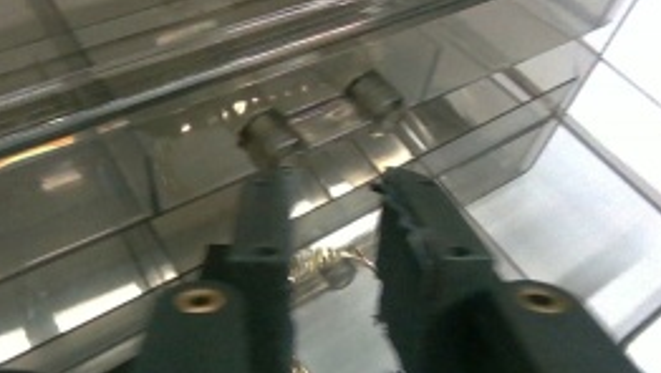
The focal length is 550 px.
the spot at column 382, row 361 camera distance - 17 cm
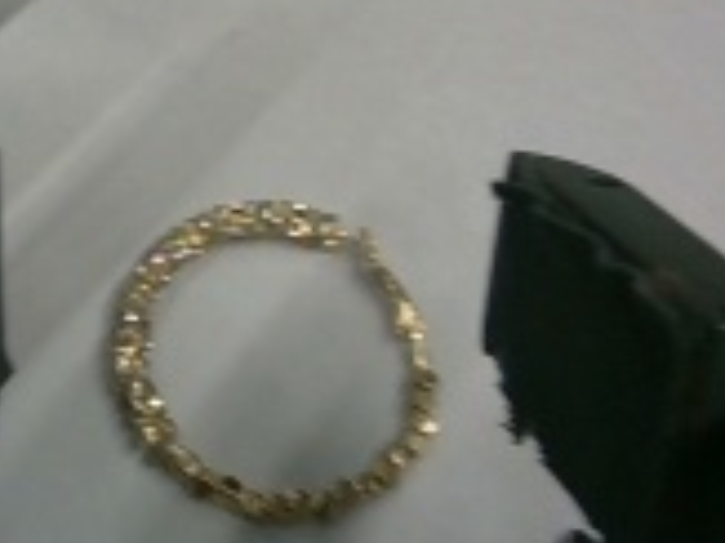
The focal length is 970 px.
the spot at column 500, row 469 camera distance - 13 cm
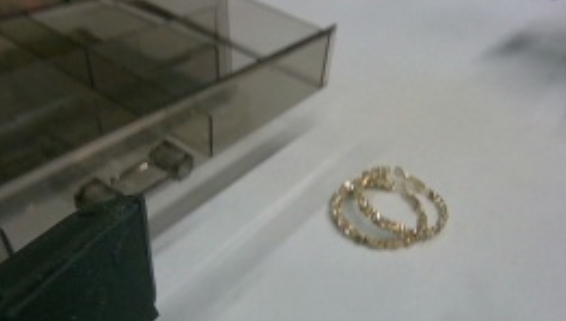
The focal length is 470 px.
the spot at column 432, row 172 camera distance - 23 cm
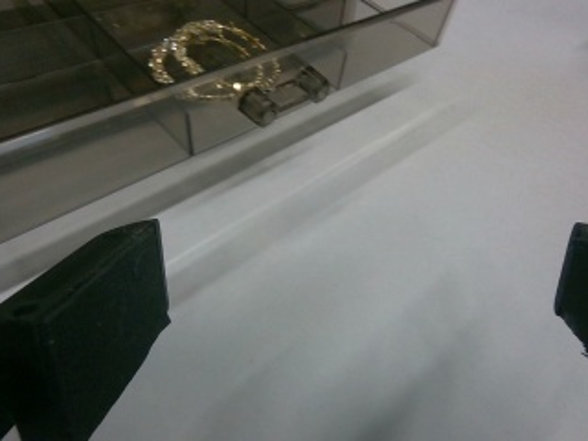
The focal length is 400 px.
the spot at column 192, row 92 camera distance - 12 cm
